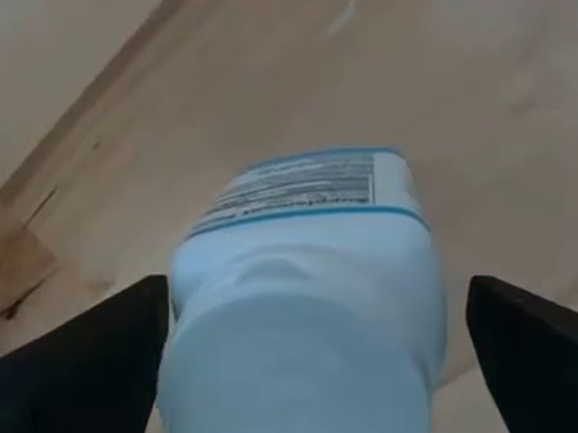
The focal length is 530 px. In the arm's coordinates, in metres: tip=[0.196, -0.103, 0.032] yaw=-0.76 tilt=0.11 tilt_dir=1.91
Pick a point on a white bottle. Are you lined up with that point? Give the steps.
White bottle: at (301, 366)
Spot straight below the gripper: (326, 302)
Offset right in the image ~ -0.003 m
Offset up in the image ~ 0.004 m
Image right, in the arm's axes = (cos(yaw), sin(yaw)) = (cos(-0.76), sin(-0.76)) = (0.725, -0.689)
Image up, in the arm's axes = (-sin(yaw), cos(yaw)) = (0.689, 0.725)
Move = offset right * image right + offset up * image up = -0.003 * (0.725, -0.689) + 0.004 * (0.689, 0.725) = (0.001, 0.005) m
Target = tip + move = (0.196, -0.103) + (0.001, 0.005) = (0.197, -0.098) m
Length of the move = sqrt(0.001**2 + 0.005**2) = 0.005 m
Lined up (within 0.02 m)? 0.005 < 0.02, so yes
